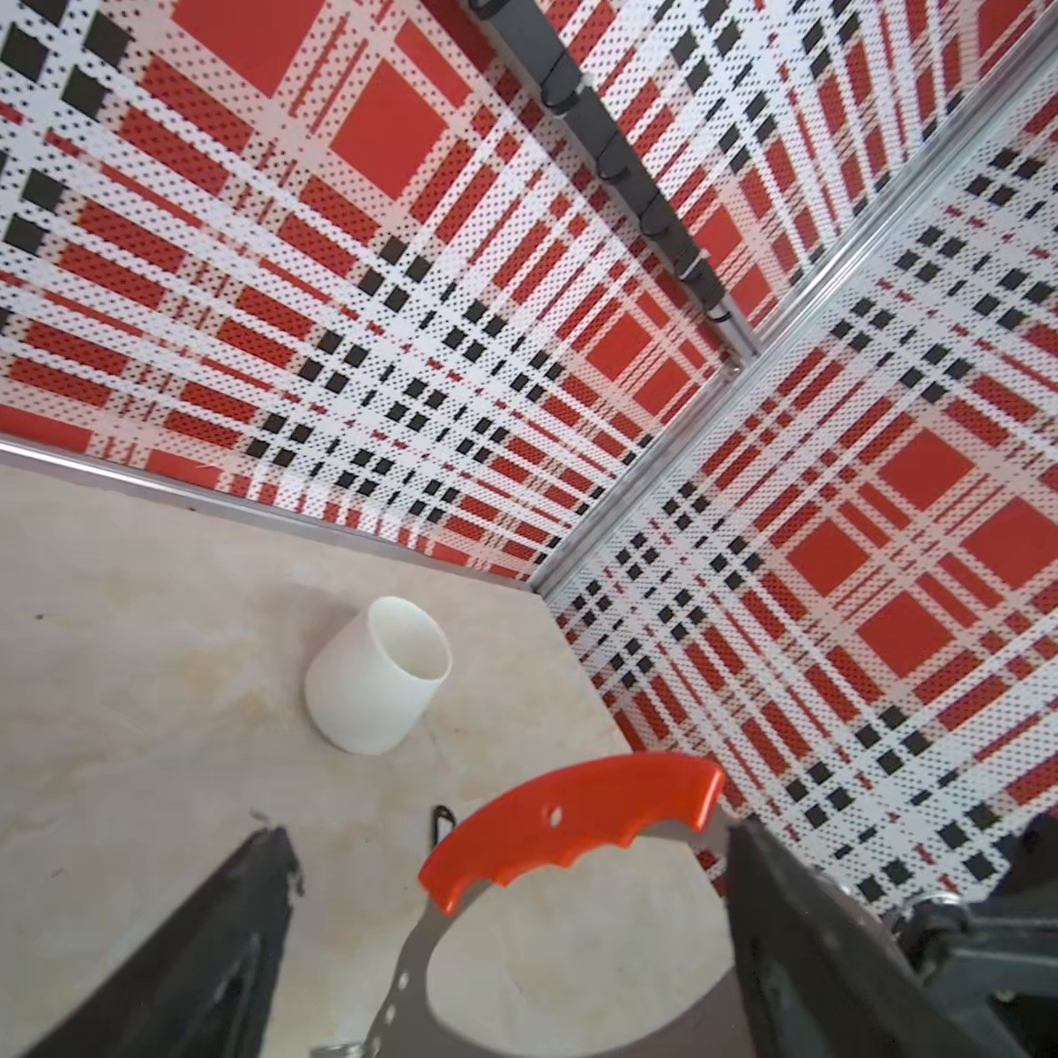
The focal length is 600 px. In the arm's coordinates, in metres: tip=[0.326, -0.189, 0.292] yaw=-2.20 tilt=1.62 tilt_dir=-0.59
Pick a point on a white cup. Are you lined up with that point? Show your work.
White cup: at (381, 670)
Spot straight below the gripper: below the picture
Error right in the picture: about 0.043 m
Error up in the picture: about 0.293 m
Picture right, in the arm's axes = (cos(yaw), sin(yaw)) = (cos(-2.20), sin(-2.20)) = (-0.589, -0.808)
Picture up, in the arm's axes = (-sin(yaw), cos(yaw)) = (0.808, -0.589)
Move = error right * picture right + error up * picture up = 0.043 * (-0.589, -0.808) + 0.293 * (0.808, -0.589) = (0.211, -0.207) m
Target = tip + move = (0.326, -0.189) + (0.211, -0.207) = (0.537, -0.396) m
Length of the move = sqrt(0.211^2 + (-0.207)^2) = 0.296 m
Lined up (within 0.02 m)? 0.296 >= 0.02, so no
